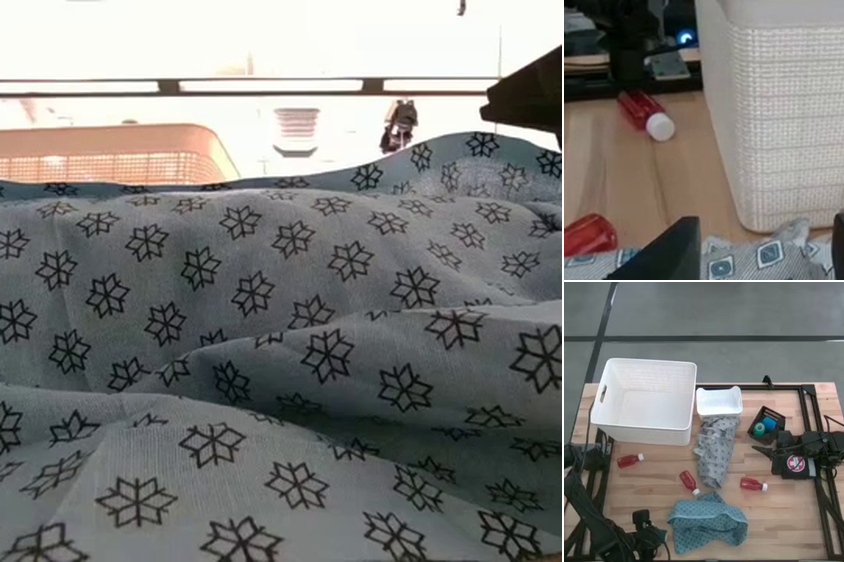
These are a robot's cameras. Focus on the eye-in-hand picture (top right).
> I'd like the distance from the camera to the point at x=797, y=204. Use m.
0.409
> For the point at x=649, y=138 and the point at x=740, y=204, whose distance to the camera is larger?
point at x=649, y=138
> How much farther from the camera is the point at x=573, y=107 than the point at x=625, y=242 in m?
0.247
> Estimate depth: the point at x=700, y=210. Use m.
0.461
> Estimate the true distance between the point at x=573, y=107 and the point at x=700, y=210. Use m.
0.296
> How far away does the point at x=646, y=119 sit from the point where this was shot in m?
0.594
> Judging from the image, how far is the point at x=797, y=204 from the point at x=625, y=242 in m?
0.156
